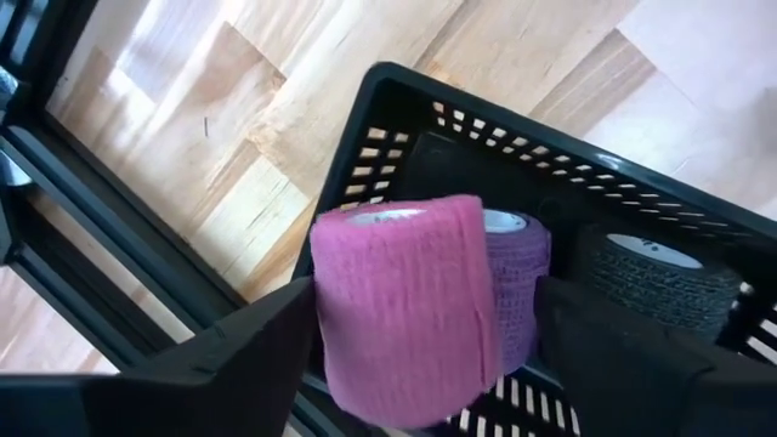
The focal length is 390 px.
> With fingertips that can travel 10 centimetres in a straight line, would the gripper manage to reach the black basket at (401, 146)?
yes
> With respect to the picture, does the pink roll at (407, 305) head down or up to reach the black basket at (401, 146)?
up
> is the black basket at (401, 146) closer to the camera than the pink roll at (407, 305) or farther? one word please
farther
